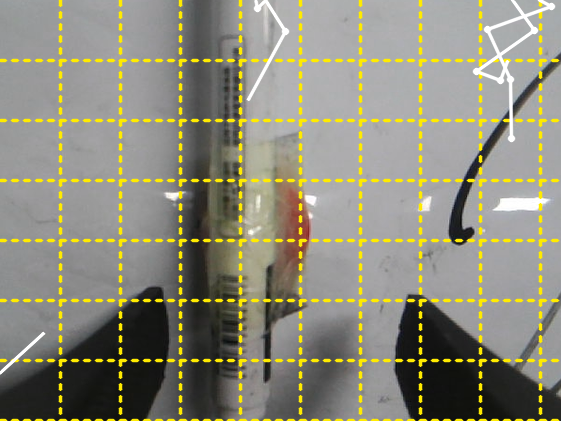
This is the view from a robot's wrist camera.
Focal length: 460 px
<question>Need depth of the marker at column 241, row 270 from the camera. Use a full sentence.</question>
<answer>From the look of it, the marker at column 241, row 270 is 0.103 metres from the camera.</answer>
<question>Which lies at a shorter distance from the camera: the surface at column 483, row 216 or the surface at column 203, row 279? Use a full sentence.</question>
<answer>Of the surface at column 483, row 216 and the surface at column 203, row 279, the lower depth value goes to the surface at column 203, row 279.</answer>
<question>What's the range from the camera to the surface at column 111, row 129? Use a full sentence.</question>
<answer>The camera sees the surface at column 111, row 129 at a depth of 0.106 metres.</answer>
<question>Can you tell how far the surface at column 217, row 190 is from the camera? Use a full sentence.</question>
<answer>In this image, the depth of the surface at column 217, row 190 is roughly 0.102 metres.</answer>
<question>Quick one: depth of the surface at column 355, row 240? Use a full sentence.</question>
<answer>The distance between the camera and the surface at column 355, row 240 comes out to 0.133 metres.</answer>
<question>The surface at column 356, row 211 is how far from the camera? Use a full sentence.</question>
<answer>The surface at column 356, row 211 appears at a camera distance of 0.132 metres.</answer>
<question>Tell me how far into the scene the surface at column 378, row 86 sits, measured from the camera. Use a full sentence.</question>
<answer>The distance from the camera to the surface at column 378, row 86 is 0.128 metres.</answer>
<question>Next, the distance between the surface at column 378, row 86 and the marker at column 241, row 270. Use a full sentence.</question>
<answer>The real-world distance between the surface at column 378, row 86 and the marker at column 241, row 270 is approximately 0.065 metres.</answer>
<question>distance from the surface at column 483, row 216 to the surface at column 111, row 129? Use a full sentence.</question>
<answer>The surface at column 483, row 216 and the surface at column 111, row 129 are 0.113 metres apart.</answer>
